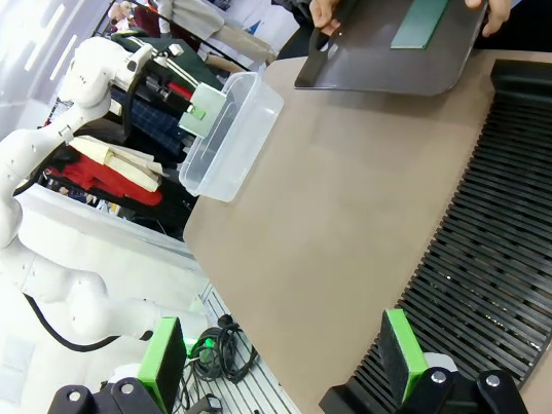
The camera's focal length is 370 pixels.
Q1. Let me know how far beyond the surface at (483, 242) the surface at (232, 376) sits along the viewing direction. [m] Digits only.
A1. 0.493

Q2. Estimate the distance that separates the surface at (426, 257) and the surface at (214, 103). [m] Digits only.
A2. 0.640

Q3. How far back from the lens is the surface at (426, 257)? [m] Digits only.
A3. 0.406

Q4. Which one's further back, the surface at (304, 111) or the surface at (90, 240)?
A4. surface at (90, 240)

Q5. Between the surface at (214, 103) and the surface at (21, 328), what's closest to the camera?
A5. surface at (214, 103)

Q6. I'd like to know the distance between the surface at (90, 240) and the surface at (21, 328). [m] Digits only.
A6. 0.629

